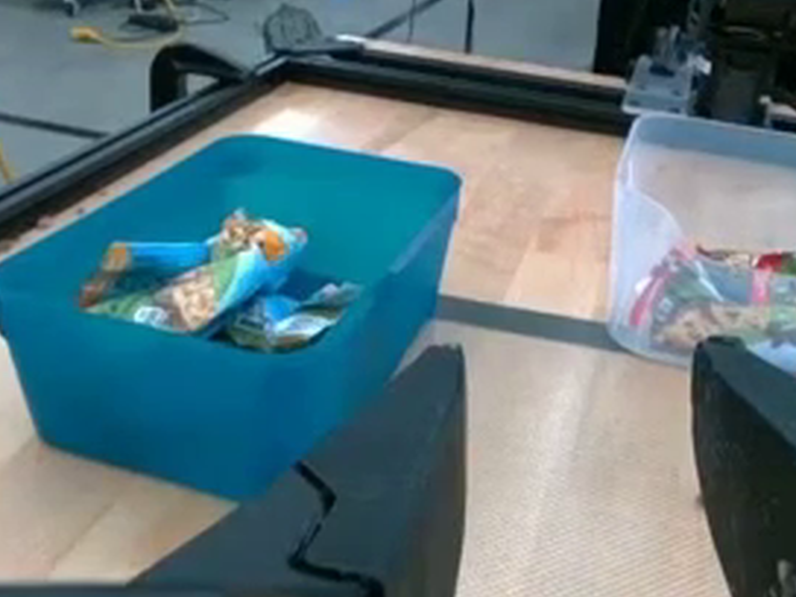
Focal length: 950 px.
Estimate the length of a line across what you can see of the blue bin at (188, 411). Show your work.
Actual size ≈ 19.9 cm
Edge pixels: (39, 428), (458, 193)
Apparent size = √((458 - 39)² + (428 - 193)²) = 480 px
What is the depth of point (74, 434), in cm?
33.6
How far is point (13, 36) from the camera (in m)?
3.597
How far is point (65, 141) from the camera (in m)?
2.729
